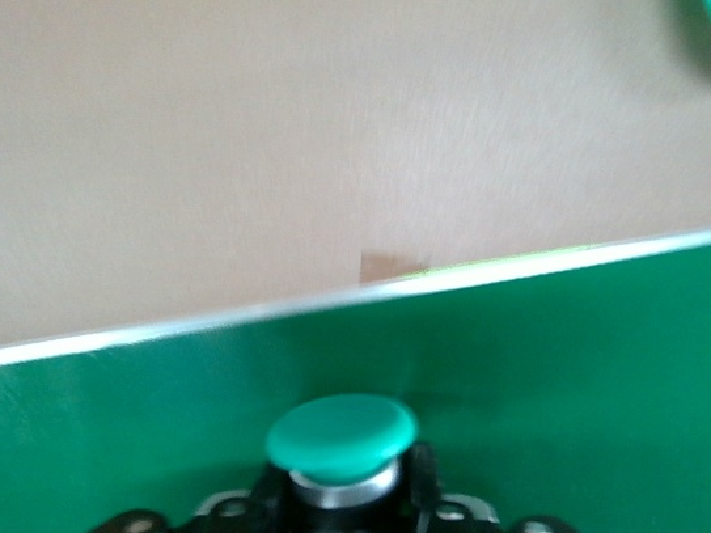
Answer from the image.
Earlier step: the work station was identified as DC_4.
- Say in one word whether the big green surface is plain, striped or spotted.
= Plain
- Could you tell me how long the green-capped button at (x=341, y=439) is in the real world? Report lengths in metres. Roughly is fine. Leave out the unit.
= 0.04
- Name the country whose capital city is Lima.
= Lima is the capital of Peru.
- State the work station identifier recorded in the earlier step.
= The work station was identified as DC_4.
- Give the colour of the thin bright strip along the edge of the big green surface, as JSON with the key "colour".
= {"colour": "white"}
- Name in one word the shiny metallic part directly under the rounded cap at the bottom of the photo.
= Ring
